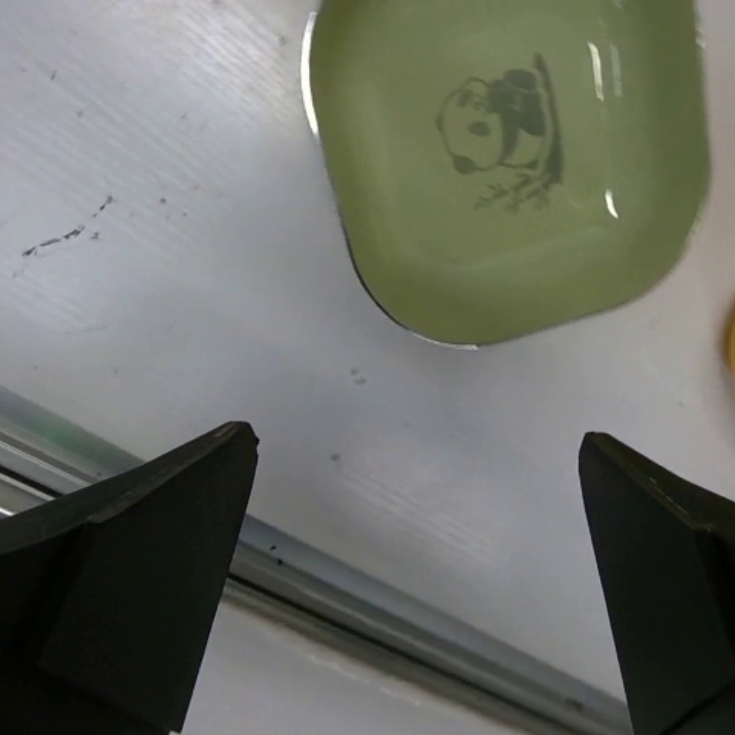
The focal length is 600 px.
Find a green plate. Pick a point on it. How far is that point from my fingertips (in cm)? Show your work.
Where the fingertips would meet: at (413, 440), depth ≈ 14.9 cm
Green plate: at (518, 160), depth ≈ 24.7 cm
Ahead = object depth − fingertip depth = 24.7 − 14.9 = 9.8 cm
Right of the fingertips ≈ 3.9 cm
Down from the fingertips ≈ -10.4 cm
Straight-line distance = √(ahead² + right² + down²) = √(9.8² + 3.9² + (-10.4)²) = 14.8 cm
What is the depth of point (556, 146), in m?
0.248
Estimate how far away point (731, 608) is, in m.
0.073
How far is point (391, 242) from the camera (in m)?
0.246
